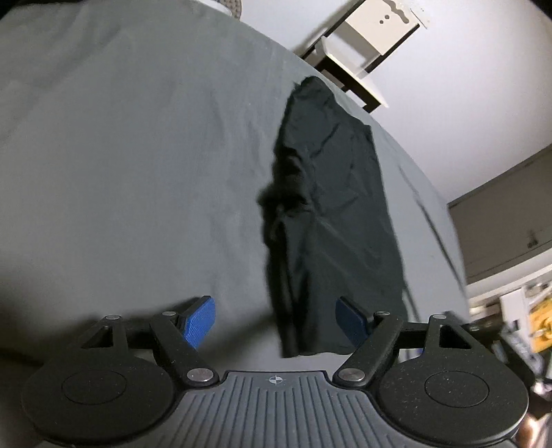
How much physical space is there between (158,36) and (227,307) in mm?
294

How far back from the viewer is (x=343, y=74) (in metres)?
0.948

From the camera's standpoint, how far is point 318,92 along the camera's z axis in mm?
337

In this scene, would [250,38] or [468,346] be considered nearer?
[468,346]

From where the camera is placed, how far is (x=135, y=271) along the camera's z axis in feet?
0.397

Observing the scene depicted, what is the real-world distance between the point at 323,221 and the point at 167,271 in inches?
5.38

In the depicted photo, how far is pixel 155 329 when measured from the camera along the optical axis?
8.2 centimetres

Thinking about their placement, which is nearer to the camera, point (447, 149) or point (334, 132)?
point (334, 132)

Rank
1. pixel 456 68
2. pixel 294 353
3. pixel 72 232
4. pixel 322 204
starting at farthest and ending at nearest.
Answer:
pixel 456 68, pixel 322 204, pixel 294 353, pixel 72 232

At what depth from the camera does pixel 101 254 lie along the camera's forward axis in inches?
4.41

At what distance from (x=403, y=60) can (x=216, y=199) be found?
1.683 meters

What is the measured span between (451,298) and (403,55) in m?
1.500

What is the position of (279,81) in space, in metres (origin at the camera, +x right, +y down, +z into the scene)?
(0.005, -0.213, 0.303)

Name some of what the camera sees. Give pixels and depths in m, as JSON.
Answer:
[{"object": "black garment", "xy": [331, 213], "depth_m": 0.236}, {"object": "grey bed sheet", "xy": [138, 172], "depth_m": 0.143}]

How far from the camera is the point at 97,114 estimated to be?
0.135 m

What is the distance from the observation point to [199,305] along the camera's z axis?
0.373 feet

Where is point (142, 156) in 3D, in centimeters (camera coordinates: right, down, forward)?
(-8.8, -5.4, 14.8)

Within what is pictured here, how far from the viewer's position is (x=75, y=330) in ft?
0.293
